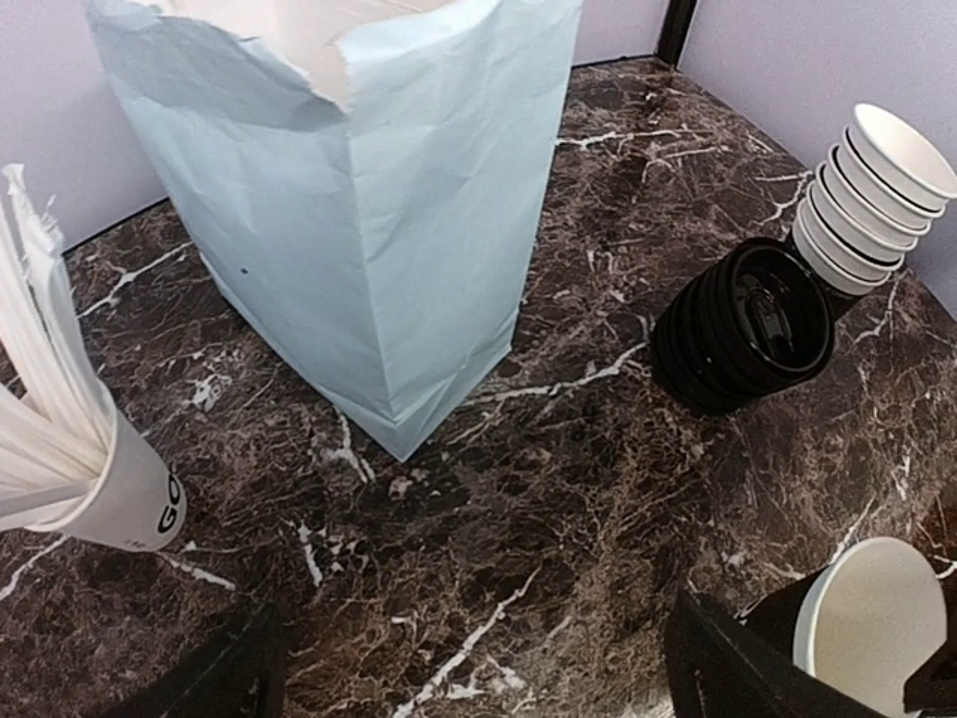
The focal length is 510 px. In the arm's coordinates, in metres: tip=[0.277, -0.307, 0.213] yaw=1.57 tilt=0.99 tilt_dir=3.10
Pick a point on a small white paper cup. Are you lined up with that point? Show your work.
Small white paper cup: pixel (135, 509)
Spot straight below the gripper: (455, 647)
Error right in the image ≈ -0.174 m
Error up in the image ≈ 0.053 m
Image right, in the arm's axes = (cos(yaw), sin(yaw)) = (cos(1.57), sin(1.57)) = (0.001, 1.000)
Image up, in the arm's axes = (-sin(yaw), cos(yaw)) = (-1.000, 0.001)
Move = error right × image right + error up × image up = -0.174 × (0.001, 1.000) + 0.053 × (-1.000, 0.001) = (-0.053, -0.174) m
Target = tip + move = (0.277, -0.307) + (-0.053, -0.174) = (0.224, -0.481) m
Length of the move = √((-0.053)² + (-0.174)²) = 0.182 m
Lined up (within 0.02 m)? 0.182 ≥ 0.02, so no
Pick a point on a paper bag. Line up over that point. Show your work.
Paper bag: pixel (350, 150)
Spot straight below the gripper: (455, 647)
Error right in the image ≈ -0.033 m
Error up in the image ≈ 0.110 m
Image right, in the arm's axes = (cos(yaw), sin(yaw)) = (cos(1.57), sin(1.57)) = (0.001, 1.000)
Image up, in the arm's axes = (-sin(yaw), cos(yaw)) = (-1.000, 0.001)
Move = error right × image right + error up × image up = -0.033 × (0.001, 1.000) + 0.110 × (-1.000, 0.001) = (-0.110, -0.033) m
Target = tip + move = (0.277, -0.307) + (-0.110, -0.033) = (0.167, -0.340) m
Length of the move = √((-0.110)² + (-0.033)²) = 0.115 m
Lined up before the move (within 0.02 m)? 0.115 ≥ 0.02, so no
